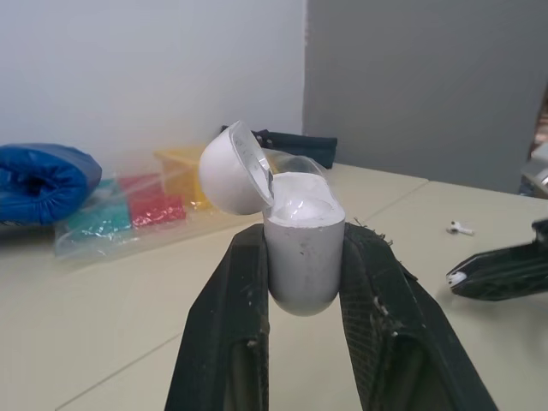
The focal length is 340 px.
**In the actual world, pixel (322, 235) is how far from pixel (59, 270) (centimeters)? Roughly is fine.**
34

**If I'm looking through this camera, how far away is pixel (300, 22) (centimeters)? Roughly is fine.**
94

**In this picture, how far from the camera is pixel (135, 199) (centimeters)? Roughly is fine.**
46

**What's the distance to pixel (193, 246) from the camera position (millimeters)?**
369

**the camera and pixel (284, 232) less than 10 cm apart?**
Yes.

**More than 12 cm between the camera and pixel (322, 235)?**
No.

